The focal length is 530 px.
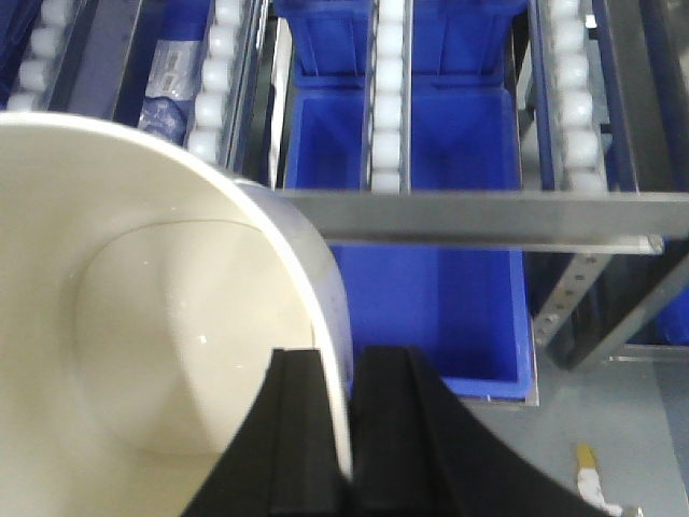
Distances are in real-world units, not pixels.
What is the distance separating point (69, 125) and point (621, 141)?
44.1 cm

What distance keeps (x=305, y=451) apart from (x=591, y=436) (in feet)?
3.428

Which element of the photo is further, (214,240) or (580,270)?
(580,270)

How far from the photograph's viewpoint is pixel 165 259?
0.176 m

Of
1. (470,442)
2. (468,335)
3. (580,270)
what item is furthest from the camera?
(468,335)

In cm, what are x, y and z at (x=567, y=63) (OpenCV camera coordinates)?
(18.0, -14.4, 44.6)

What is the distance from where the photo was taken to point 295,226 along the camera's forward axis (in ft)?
0.381

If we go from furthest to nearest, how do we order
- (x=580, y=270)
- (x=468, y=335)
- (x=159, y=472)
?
1. (x=468, y=335)
2. (x=580, y=270)
3. (x=159, y=472)

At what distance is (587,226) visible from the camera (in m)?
0.380

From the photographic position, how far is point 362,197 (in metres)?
0.355

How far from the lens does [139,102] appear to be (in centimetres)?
46.7

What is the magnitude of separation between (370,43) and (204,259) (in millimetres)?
349

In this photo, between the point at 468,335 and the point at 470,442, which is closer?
the point at 470,442

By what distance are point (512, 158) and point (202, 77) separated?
52.1 centimetres

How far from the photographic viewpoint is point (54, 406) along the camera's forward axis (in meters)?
0.165

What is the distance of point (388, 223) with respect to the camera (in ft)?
1.266

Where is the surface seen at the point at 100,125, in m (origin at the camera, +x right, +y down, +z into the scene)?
(-0.046, -0.022, 0.103)

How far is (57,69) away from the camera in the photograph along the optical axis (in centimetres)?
47.1

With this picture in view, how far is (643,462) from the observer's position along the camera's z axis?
0.944 meters

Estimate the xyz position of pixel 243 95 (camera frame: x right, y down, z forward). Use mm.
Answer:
(-90, -127, 479)

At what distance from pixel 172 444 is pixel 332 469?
0.389 ft

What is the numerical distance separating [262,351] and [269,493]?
0.346ft

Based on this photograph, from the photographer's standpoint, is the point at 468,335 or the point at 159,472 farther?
the point at 468,335
